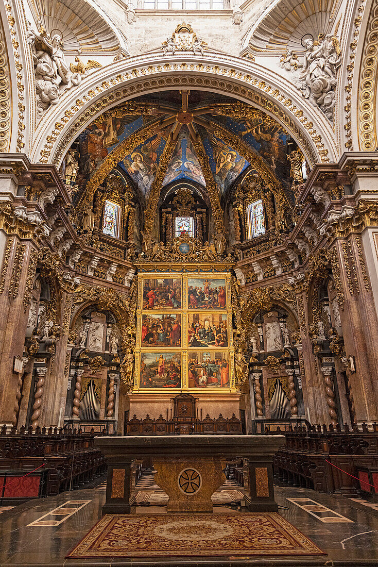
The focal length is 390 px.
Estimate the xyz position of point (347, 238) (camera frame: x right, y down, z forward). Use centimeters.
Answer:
(531, -151, 1319)

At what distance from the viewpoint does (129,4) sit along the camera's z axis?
1714 centimetres

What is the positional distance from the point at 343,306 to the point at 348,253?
1.75 metres

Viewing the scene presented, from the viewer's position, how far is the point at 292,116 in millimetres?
15578

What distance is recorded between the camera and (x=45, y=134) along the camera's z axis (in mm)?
14891

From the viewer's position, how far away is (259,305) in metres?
20.9

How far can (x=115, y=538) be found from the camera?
4684mm

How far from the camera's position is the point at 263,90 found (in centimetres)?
1622

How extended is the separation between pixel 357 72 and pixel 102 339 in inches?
643

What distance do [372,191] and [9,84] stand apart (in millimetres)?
12950

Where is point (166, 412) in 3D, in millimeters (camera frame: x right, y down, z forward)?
(-1134, 6381, 19453)

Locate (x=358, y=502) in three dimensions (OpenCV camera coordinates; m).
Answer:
(3.06, 3.97, 7.12)

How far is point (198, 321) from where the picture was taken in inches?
846

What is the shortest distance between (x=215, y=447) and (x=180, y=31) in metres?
17.2

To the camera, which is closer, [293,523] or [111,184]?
[293,523]

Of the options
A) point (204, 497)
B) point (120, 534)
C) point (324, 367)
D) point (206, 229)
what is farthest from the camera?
point (206, 229)

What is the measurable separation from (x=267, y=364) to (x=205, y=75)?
1381cm

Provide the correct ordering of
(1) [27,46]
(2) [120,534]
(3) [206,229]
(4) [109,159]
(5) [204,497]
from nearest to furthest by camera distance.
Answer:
(2) [120,534] → (5) [204,497] → (1) [27,46] → (4) [109,159] → (3) [206,229]

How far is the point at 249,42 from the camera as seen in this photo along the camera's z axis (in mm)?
16375

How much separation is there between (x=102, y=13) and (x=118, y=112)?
3.78 meters

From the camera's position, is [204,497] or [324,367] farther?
[324,367]

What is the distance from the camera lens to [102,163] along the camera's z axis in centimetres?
2008

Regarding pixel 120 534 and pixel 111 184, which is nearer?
pixel 120 534
